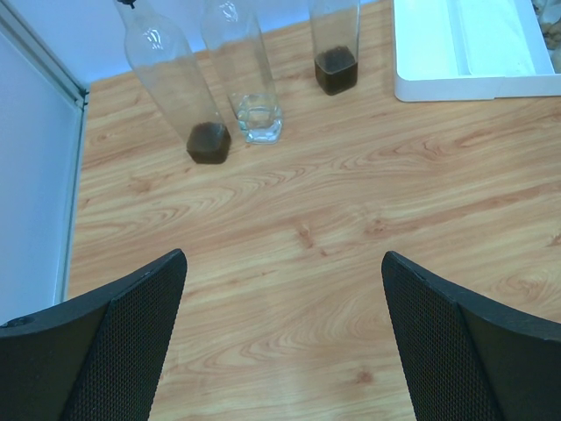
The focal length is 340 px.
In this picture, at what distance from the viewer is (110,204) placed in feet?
1.653

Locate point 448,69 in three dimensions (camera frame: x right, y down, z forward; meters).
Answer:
(0.245, -0.217, 0.512)

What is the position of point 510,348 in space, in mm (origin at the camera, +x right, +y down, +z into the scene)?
(43, 26, 65)

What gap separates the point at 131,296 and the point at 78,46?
684 millimetres

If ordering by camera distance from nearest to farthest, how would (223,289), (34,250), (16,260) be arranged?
(223,289), (16,260), (34,250)

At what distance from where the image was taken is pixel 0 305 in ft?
1.363

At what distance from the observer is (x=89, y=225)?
0.492 m

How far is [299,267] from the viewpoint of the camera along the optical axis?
41.3 cm

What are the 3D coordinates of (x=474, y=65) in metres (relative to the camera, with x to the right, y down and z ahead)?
(0.282, -0.221, 0.506)

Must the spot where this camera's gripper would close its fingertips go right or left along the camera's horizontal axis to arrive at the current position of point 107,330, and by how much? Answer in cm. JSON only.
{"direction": "left", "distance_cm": 4.3}

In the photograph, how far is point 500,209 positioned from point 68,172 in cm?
66.6

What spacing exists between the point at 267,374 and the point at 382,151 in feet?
1.038

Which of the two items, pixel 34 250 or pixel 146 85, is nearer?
pixel 146 85

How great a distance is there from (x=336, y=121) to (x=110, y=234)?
0.362m

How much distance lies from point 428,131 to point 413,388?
16.75 inches

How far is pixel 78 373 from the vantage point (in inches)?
2.83

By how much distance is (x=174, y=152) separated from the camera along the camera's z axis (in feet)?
1.739

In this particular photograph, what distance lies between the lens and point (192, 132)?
0.451 metres

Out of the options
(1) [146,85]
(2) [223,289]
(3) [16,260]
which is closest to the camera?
(1) [146,85]

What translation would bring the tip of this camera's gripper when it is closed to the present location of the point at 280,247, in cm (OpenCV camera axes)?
(-0.7, 2.3, 27.9)

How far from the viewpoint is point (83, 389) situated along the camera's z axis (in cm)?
7.4

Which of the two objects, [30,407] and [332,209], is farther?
[332,209]

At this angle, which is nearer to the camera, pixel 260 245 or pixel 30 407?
pixel 30 407

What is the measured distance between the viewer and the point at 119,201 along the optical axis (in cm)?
50.4

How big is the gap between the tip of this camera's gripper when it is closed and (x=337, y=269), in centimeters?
26.6

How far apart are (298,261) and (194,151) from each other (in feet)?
0.708

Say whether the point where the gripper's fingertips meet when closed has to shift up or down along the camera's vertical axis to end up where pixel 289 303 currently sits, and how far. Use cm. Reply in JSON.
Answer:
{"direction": "down", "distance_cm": 8.3}
